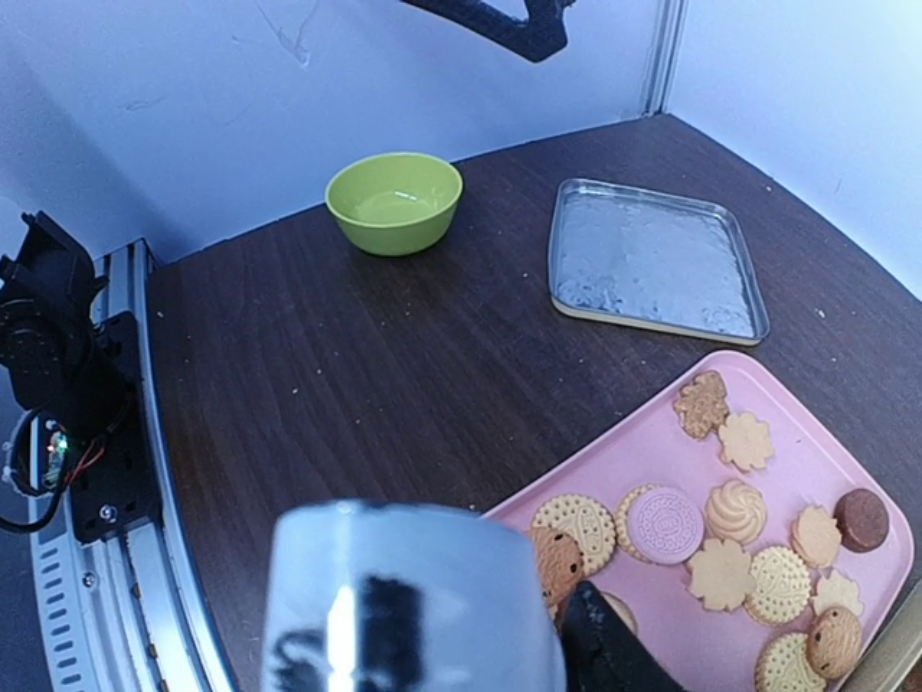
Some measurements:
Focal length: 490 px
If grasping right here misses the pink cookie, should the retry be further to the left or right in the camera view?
right
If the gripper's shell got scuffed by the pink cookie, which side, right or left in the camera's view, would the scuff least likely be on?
left
